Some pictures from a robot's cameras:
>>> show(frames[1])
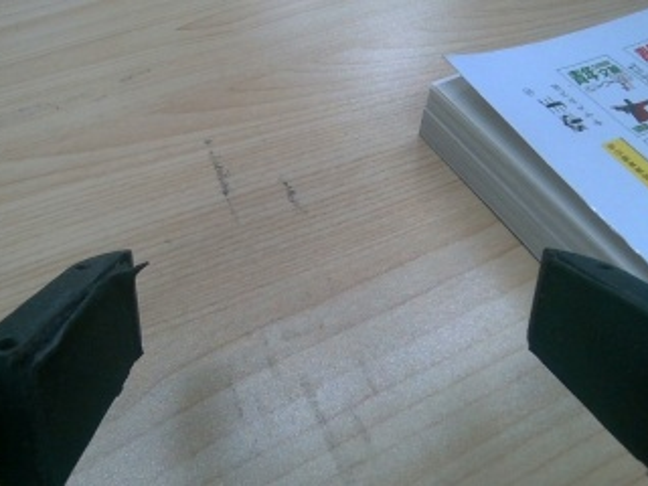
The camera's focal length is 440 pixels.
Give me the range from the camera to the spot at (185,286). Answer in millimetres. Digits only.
135
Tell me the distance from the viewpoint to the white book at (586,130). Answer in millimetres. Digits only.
138
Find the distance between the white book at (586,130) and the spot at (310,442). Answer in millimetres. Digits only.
121
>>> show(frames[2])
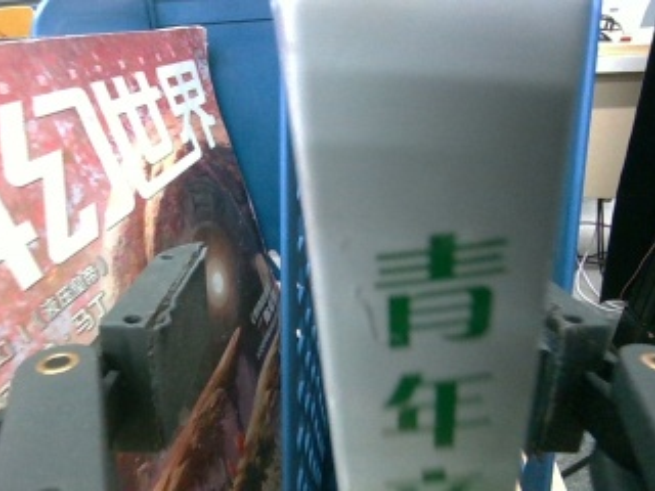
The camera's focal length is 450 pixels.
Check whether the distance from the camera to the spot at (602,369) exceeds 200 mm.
No
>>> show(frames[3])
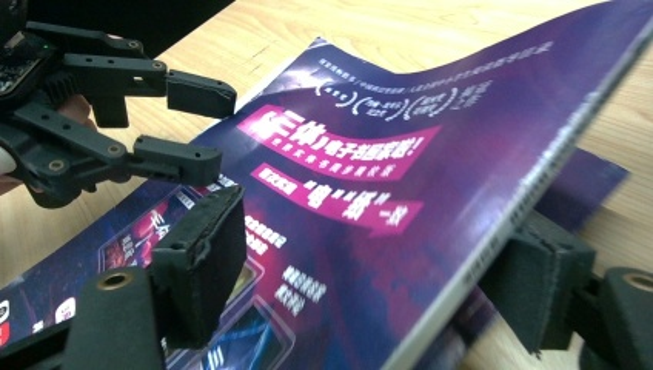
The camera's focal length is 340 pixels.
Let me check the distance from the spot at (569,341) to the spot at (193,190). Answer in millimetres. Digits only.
170
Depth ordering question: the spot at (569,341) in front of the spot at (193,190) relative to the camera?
Yes
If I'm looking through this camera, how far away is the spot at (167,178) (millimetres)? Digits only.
162
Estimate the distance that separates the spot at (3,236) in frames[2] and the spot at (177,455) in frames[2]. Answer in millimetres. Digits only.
91
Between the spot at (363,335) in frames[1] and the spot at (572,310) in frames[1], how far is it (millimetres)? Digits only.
58
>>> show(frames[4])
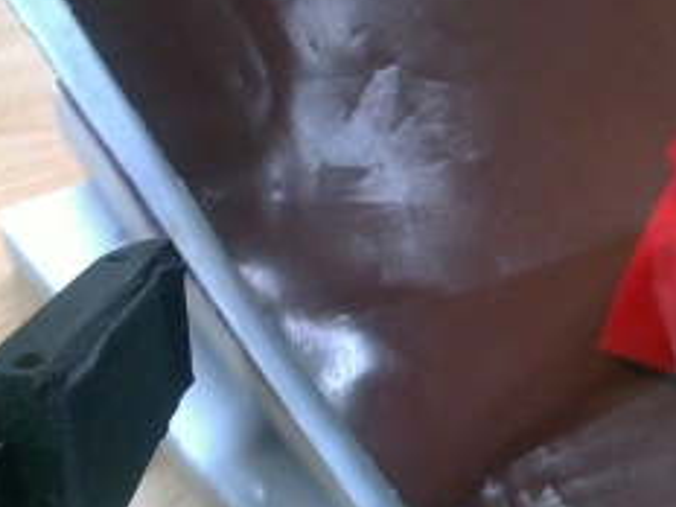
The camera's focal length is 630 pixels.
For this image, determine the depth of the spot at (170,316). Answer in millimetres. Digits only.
91
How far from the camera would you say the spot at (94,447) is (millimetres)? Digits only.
69
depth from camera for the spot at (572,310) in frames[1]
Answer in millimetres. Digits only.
83
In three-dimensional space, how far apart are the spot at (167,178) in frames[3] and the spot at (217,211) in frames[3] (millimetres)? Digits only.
96
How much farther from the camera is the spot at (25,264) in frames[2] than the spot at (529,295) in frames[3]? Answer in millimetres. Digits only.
29
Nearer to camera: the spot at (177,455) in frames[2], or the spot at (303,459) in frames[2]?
spot at (177,455) in frames[2]
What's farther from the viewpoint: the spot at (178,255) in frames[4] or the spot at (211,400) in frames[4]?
spot at (211,400) in frames[4]
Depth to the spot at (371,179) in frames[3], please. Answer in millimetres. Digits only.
142
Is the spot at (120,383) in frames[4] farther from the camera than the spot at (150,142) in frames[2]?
No
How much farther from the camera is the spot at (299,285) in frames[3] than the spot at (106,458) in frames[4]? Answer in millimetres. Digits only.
56
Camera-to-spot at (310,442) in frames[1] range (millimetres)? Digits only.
112
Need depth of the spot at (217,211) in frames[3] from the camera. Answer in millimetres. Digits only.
80
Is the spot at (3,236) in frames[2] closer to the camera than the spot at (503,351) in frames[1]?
Yes
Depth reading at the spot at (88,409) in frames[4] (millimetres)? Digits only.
67
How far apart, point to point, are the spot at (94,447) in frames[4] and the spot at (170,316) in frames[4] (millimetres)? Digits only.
25
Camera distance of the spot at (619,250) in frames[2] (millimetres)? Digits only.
1105
